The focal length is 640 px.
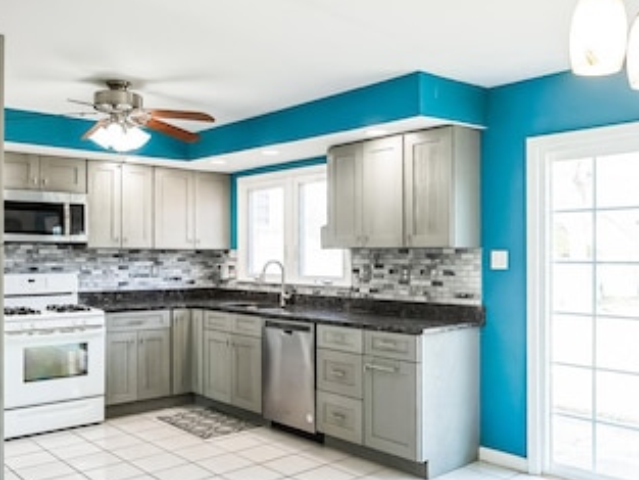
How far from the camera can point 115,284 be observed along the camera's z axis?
590 cm

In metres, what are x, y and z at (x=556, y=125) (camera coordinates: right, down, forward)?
(1.44, -0.69, 3.93)

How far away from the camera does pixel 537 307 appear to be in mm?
3976

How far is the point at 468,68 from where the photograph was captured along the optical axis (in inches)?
151

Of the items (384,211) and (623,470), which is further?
(384,211)

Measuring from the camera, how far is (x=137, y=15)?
9.89ft

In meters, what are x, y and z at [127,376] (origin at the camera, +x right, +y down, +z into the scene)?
(-1.61, 1.15, 5.33)

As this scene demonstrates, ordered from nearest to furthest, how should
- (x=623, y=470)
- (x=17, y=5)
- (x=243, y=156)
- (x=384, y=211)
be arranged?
(x=17, y=5)
(x=623, y=470)
(x=384, y=211)
(x=243, y=156)

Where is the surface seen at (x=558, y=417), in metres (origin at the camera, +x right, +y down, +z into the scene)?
(1.48, 1.10, 3.96)

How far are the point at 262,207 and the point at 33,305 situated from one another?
2226 mm

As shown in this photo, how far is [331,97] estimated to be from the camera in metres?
4.49

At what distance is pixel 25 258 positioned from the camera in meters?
5.37

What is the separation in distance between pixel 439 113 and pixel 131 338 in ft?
10.4

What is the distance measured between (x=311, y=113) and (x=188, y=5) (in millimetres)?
1834

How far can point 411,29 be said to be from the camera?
3194 millimetres

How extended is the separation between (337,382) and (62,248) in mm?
2781

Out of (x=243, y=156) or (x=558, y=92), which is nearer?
(x=558, y=92)

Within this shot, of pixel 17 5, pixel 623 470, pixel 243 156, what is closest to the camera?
pixel 17 5

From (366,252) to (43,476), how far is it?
9.16 feet

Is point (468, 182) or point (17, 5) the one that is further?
point (468, 182)

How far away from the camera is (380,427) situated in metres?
4.09

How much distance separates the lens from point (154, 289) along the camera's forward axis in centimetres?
618

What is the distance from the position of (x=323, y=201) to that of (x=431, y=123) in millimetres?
1698
